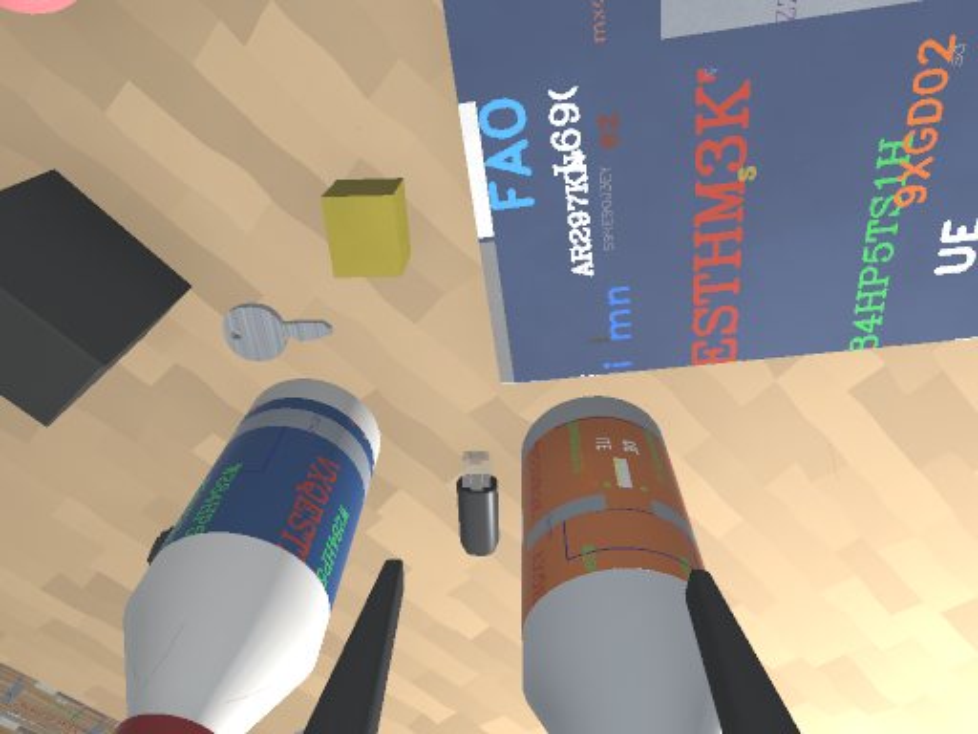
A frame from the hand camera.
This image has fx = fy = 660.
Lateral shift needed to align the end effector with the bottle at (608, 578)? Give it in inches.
My estimate is 0.9 in right.

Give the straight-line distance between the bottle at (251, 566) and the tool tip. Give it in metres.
The fingertips are 0.097 m from the bottle at (251, 566).

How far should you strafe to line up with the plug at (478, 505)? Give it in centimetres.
It's 2.1 cm left.

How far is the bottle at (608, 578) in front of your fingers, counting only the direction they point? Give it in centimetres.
I'd say 3.7 cm.

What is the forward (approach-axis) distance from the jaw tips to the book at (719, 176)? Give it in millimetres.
126 mm in the pointing direction.

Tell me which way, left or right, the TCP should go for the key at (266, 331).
My answer: left.

